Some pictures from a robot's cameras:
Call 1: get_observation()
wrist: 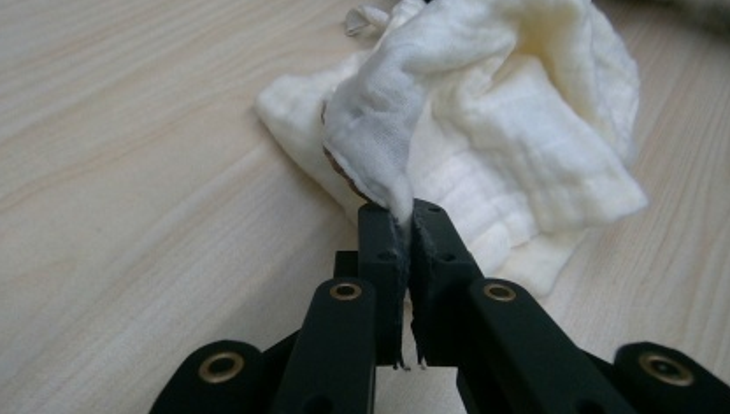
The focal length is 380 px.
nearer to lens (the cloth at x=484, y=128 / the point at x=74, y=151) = cloth at x=484, y=128
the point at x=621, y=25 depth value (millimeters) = 223
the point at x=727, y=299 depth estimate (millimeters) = 146
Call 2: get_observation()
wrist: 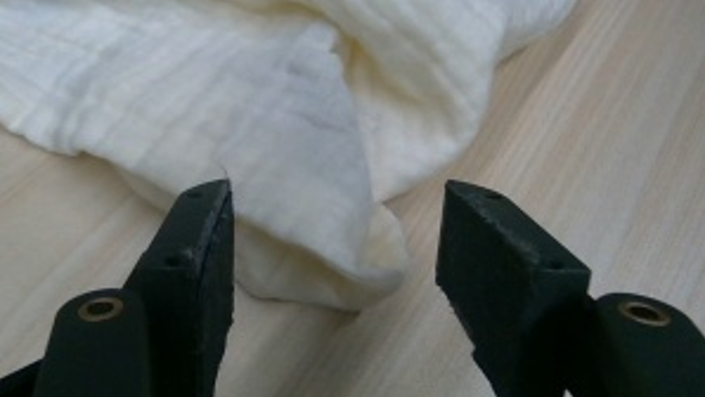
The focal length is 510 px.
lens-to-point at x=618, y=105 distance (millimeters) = 179
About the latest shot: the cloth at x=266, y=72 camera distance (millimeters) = 132
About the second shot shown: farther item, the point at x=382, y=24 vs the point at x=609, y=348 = point at x=382, y=24
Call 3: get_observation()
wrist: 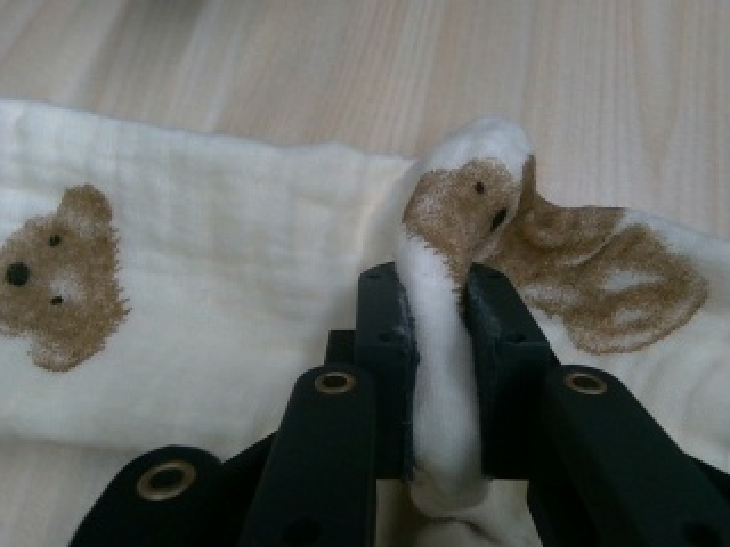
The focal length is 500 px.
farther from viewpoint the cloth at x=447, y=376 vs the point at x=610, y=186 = point at x=610, y=186
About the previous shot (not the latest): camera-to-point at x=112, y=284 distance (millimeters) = 133
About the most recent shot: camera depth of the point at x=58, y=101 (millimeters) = 137
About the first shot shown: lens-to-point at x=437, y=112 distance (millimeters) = 107
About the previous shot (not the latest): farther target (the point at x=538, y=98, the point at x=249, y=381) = point at x=538, y=98
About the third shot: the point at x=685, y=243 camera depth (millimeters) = 102
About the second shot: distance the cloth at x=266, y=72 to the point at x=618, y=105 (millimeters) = 119
